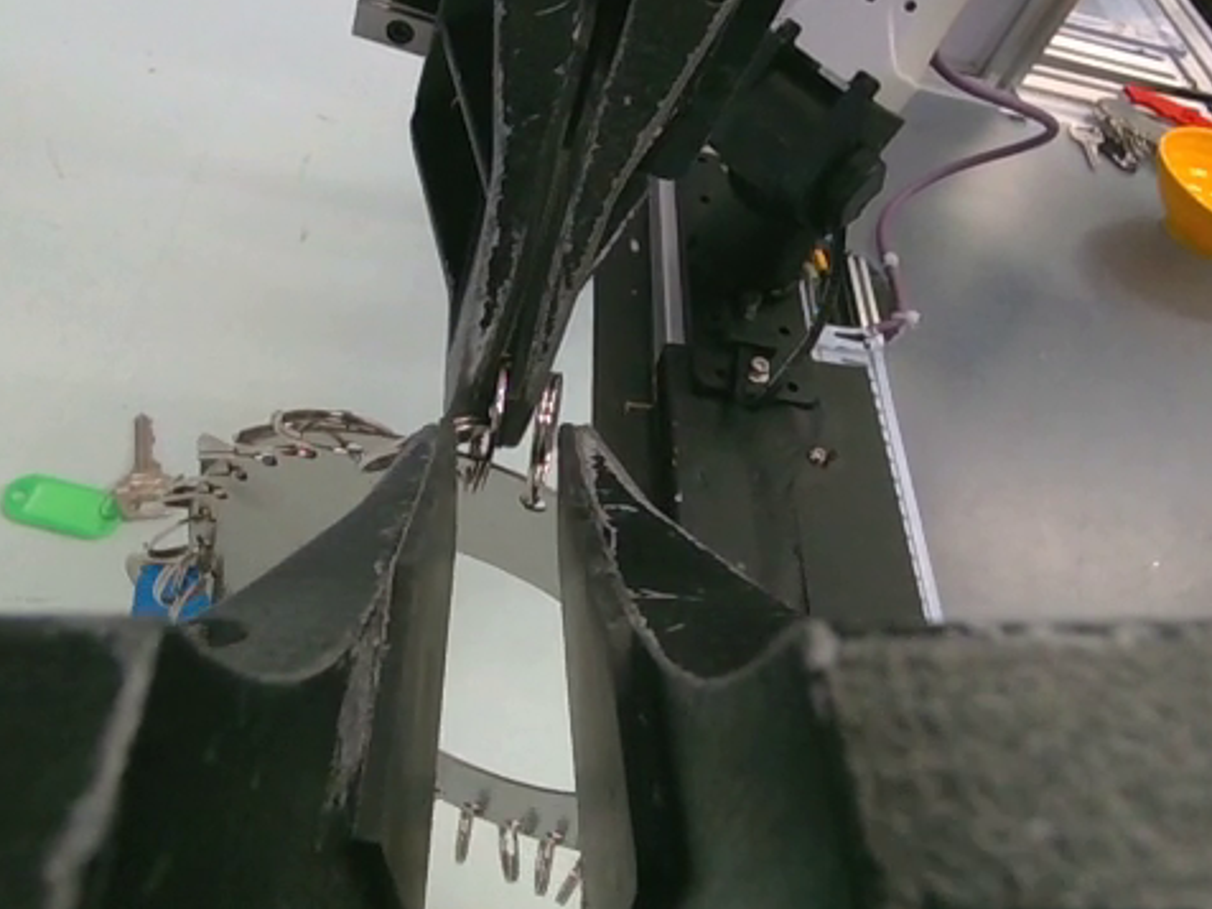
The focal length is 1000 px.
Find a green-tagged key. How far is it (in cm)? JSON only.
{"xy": [36, 500], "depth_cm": 40.9}
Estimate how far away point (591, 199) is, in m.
0.156
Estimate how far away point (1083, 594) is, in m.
0.488
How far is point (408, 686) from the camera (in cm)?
9.0
